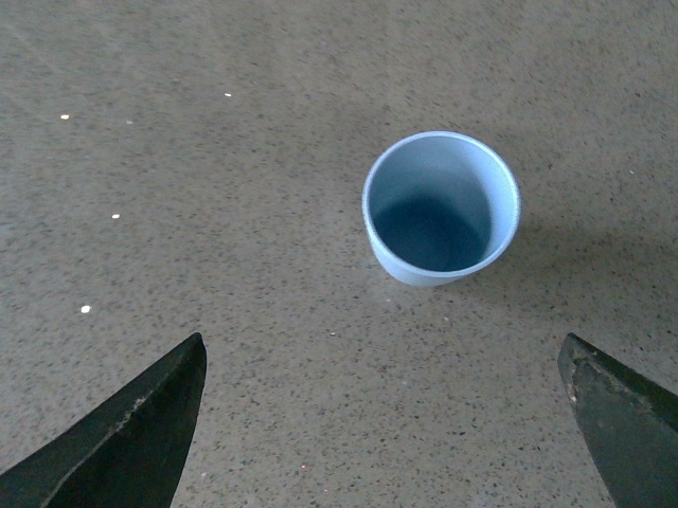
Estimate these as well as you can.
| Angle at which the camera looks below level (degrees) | 74° |
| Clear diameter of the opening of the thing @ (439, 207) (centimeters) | 7 centimetres |
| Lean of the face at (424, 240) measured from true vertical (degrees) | 88° |
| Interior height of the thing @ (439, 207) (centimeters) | 10 centimetres |
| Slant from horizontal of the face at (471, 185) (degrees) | 84° |
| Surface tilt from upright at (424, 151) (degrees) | 5° |
